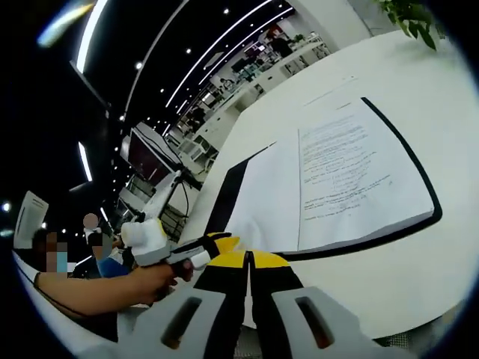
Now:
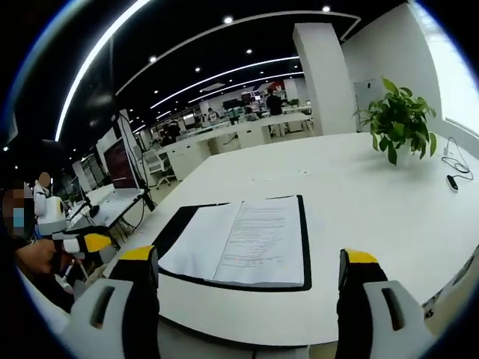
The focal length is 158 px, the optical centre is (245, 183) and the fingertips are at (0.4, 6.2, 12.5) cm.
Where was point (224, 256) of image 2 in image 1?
[303, 205]
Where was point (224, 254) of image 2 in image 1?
[302, 203]
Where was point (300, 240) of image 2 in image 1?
[400, 143]
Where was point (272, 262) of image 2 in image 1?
[381, 189]
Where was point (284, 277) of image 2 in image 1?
[407, 207]
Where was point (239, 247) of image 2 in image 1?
[322, 184]
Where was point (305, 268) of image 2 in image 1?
[425, 182]
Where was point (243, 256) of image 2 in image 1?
[332, 196]
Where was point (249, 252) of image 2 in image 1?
[338, 186]
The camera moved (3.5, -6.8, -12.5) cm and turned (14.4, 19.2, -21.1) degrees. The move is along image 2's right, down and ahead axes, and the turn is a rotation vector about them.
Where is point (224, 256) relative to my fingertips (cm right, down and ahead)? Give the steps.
In image 1: (303, 205)
Lens distortion: small
Without the rotation = (303, 205) rotated by (-14.4, -19.2, 21.1) degrees = (231, 256)
Disparity in x = 231 - 224 = 7 px, too small to triangulate
Depth by eye ≈ 34.4 cm
Right of the camera ≈ -5.1 cm
Down from the camera ≈ 17.2 cm
From the fingertips = (right, down, depth) - fingertips = (-5.1, 17.2, 34.4) - (0.4, 6.2, 12.5) = (-5.5, 11.0, 21.9) cm
Is that point where the fingertips would close? no
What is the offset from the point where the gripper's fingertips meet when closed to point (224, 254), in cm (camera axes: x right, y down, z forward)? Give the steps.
In image 1: (302, 203)
Lens distortion: small
Without the rotation = (302, 203) rotated by (-14.4, -19.2, 21.1) degrees = (231, 253)
Disparity in x = 231 - 224 = 7 px, too small to triangulate
Depth by eye ≈ 34.9 cm
Right of the camera ≈ -5.1 cm
Down from the camera ≈ 17.0 cm
From the fingertips = (right, down, depth) - fingertips = (-5.1, 17.0, 34.9) - (0.4, 6.2, 12.5) = (-5.5, 10.8, 22.4) cm
Is that point where the fingertips would close? no
